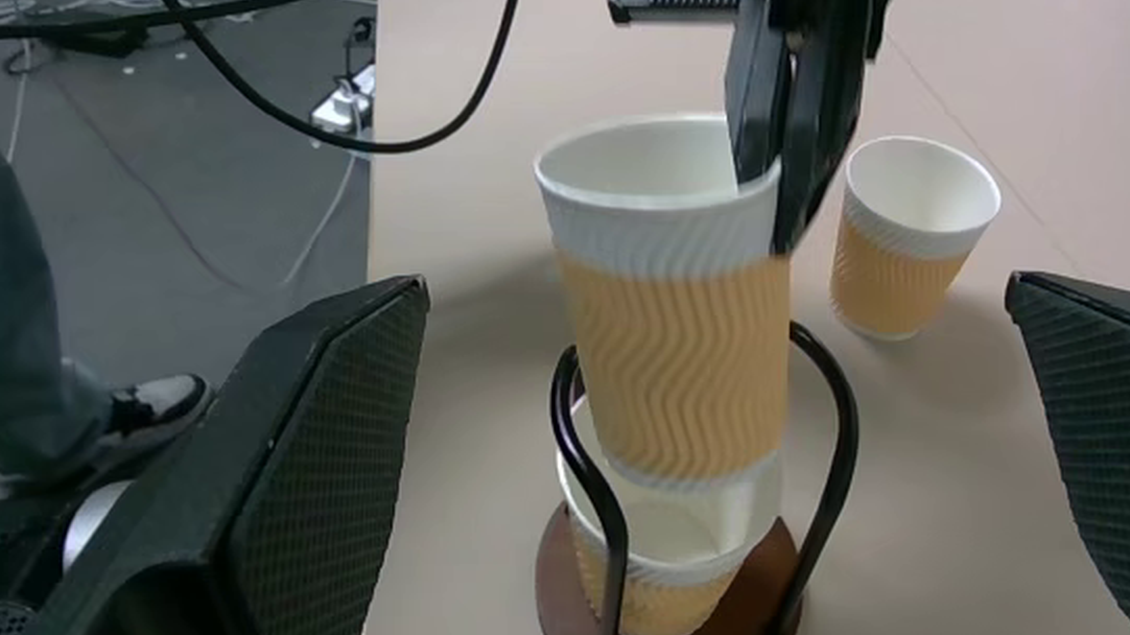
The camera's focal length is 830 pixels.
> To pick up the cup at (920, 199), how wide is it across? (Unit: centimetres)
About 6.0 cm.
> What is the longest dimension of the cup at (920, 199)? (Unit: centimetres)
About 10.0 cm.
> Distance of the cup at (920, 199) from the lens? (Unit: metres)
About 0.413 m.
